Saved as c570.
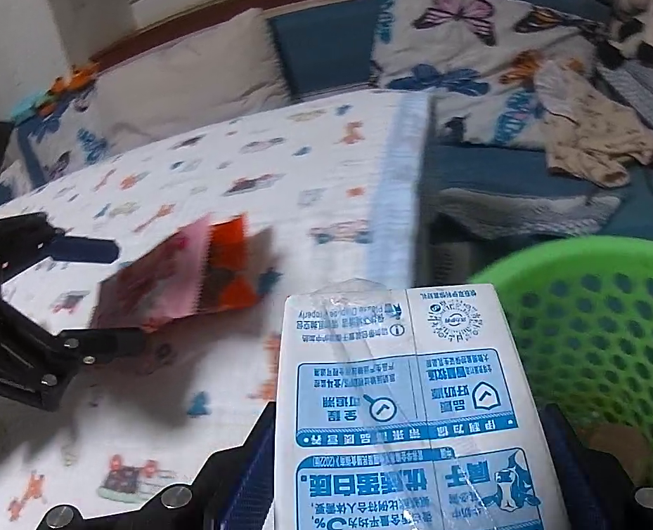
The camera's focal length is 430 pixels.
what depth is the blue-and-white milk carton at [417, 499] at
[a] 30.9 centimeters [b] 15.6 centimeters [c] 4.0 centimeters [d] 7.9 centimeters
d
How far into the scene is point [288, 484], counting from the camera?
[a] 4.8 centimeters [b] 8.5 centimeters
b
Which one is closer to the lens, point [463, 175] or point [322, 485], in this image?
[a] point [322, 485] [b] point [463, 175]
a
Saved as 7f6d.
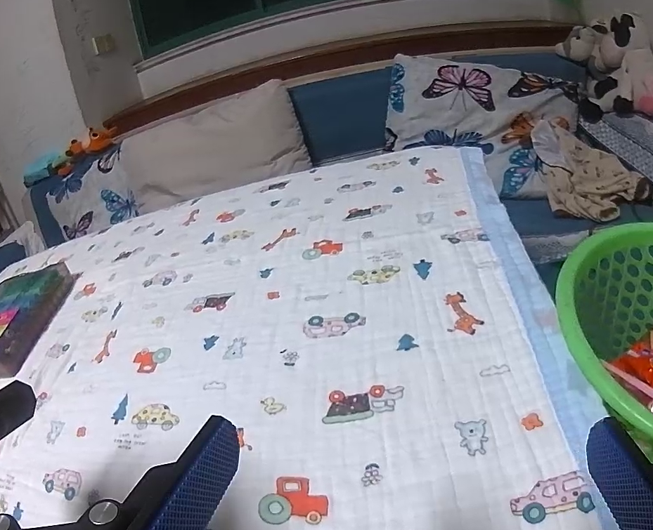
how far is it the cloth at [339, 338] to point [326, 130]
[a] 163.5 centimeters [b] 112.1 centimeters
b
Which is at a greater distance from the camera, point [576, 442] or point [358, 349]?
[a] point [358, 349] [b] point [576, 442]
a
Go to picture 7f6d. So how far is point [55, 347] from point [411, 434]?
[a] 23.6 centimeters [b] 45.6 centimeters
b
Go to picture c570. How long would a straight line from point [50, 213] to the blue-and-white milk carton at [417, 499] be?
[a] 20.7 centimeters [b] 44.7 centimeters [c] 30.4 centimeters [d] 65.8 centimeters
d
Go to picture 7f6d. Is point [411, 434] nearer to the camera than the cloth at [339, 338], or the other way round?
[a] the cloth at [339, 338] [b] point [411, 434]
b
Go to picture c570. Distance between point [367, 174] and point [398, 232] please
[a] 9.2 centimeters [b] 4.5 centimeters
a
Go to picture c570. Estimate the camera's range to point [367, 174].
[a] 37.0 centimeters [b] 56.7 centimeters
a
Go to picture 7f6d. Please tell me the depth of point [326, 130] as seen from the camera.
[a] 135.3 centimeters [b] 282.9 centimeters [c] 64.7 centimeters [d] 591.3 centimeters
a
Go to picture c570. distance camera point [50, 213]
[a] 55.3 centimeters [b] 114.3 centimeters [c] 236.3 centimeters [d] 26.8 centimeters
a
